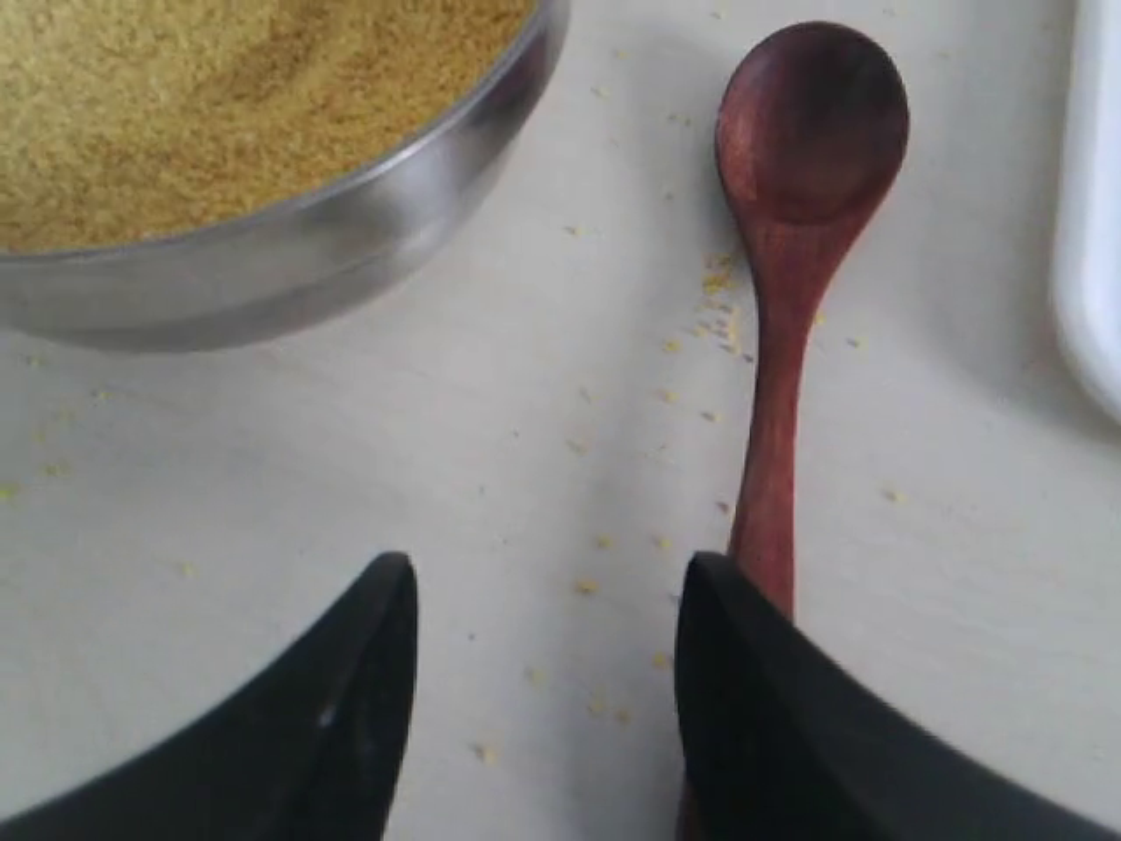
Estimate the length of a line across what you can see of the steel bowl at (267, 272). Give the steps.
True size ≈ 8.0 cm
Edge pixels: (56, 338), (529, 113)
Size in pixels = √((529 - 56)² + (338 - 113)²) = 524 px
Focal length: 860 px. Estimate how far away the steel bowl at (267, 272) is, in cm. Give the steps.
Distance from the camera = focal length · true size / size in pixels = 860 · 8.0 / 524 = 13.1 cm
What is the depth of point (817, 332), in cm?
18.1
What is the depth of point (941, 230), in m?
0.193
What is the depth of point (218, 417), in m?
0.169
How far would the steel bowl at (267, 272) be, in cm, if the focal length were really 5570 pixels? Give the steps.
Distance from the camera = focal length · true size / size in pixels = 5570 · 8.0 / 524 = 85.0 cm
